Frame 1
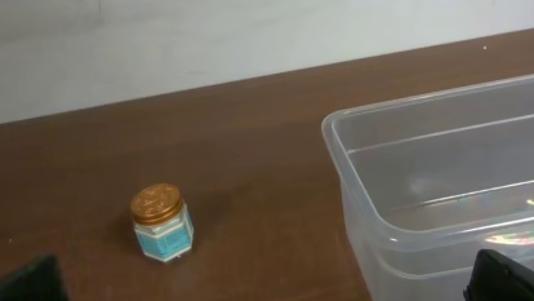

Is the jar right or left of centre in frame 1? left
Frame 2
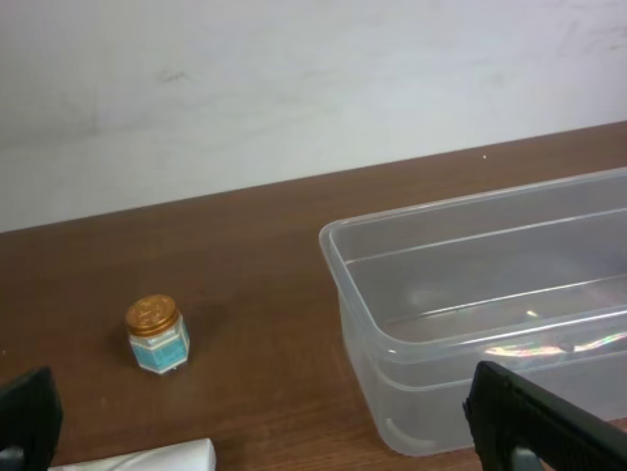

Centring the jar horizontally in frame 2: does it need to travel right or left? right
